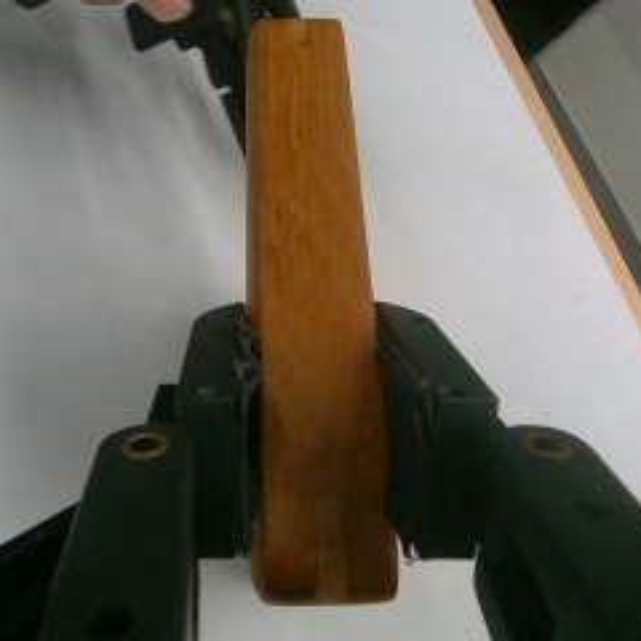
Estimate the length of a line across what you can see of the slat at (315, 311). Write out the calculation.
Real size: about 2.2 cm
Endpoints: (249, 313), (375, 310)
Apparent size = sqrt((375 - 249)^2 + (313 - 310)^2) = 126 px
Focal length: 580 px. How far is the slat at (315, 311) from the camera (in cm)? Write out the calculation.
Depth = focal length * real size / apparent size = 580 * 2.2 / 126 = 10.1 cm
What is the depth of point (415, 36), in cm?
43.4
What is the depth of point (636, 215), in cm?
164.8
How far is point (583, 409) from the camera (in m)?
0.36
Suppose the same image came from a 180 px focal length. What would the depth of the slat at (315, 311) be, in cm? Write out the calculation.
Depth = focal length * real size / apparent size = 180 * 2.2 / 126 = 3.1 cm
